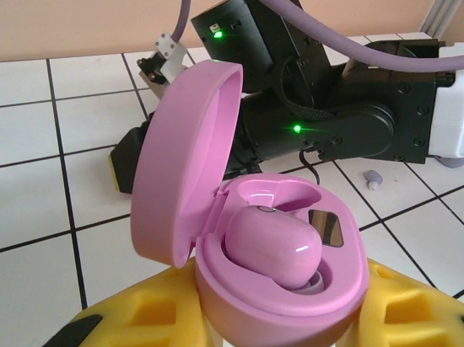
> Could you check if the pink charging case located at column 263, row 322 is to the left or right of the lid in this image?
Right
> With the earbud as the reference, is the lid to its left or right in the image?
Left
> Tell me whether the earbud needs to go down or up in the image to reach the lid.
Up
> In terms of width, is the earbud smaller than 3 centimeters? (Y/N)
Y
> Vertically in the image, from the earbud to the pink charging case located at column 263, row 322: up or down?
Down
